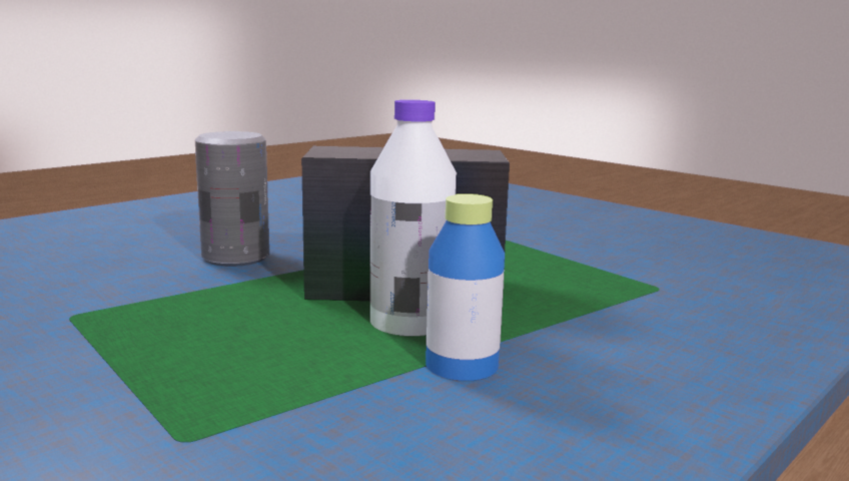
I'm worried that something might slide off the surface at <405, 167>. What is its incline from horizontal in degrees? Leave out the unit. 61
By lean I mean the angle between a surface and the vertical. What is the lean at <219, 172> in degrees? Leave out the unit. 0
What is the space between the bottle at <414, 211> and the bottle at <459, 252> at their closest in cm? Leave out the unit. 3.1
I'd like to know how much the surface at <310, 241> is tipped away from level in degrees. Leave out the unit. 90
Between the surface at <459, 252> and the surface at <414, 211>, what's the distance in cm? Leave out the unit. 7.5
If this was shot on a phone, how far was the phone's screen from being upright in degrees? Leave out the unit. 15
